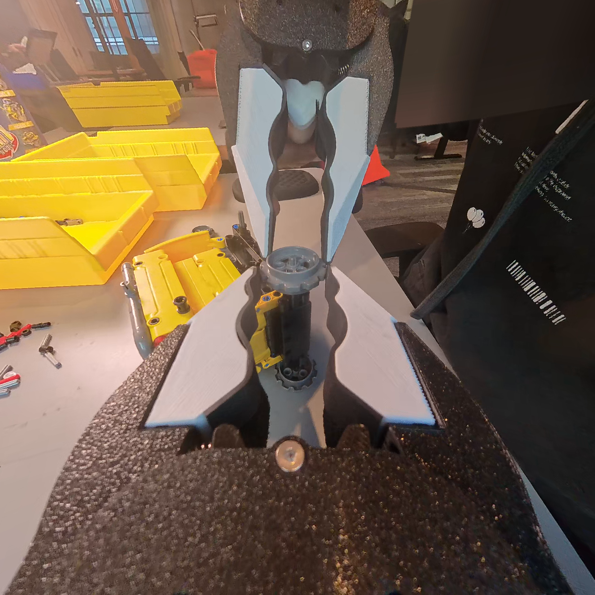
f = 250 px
How far into the scene is the black-and-yellow brick axle assembly @ (x=283, y=325), counting from the camera?
Options: 3.4 in | 6.7 in | 13.1 in | 1.8 in
6.7 in
Depth order question: does the grey toothed wheel @ (x=293, y=270) come after the surface at (x=442, y=341) going away from the camera?
Options: Yes | No
No
Looking at this photo, what's the depth of the surface at (x=198, y=140)?
Options: 22.8 in | 108.5 in | 49.7 in
22.8 in
distance from camera to the surface at (x=184, y=88)?
Options: 185.7 in | 102.7 in
102.7 in
Which is the far one, the surface at (x=194, y=63) or the surface at (x=108, y=341)?
Options: the surface at (x=194, y=63) | the surface at (x=108, y=341)
the surface at (x=194, y=63)
The surface at (x=370, y=140): more than 10 in from the lens or not?
Options: No | Yes
No
What's the camera's distance to the surface at (x=586, y=557)?
Options: 6.1 in | 4.3 in
6.1 in
